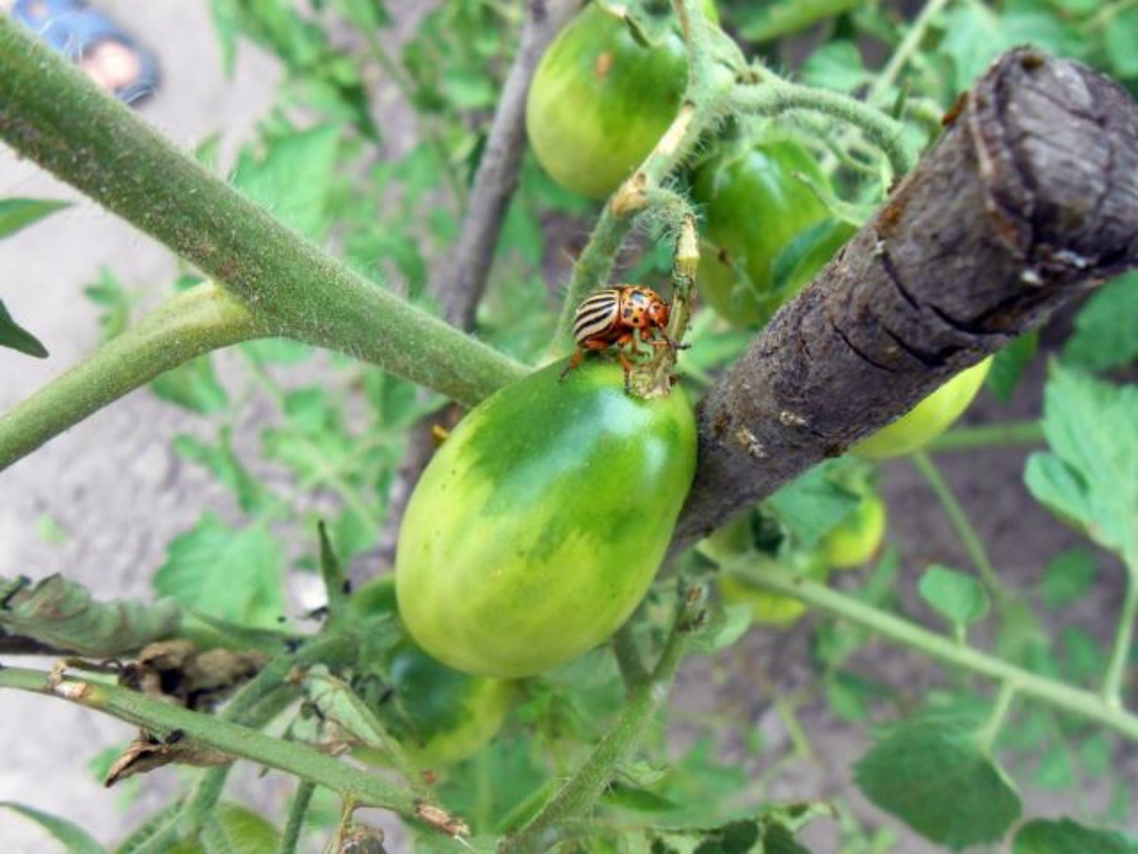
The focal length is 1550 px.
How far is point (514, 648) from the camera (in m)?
0.18
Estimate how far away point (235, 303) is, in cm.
17.3
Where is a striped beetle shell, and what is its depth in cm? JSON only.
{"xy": [617, 314], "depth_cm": 18.1}
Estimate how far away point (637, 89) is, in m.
0.22
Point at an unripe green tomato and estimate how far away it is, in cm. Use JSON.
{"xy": [541, 520], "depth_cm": 17.7}
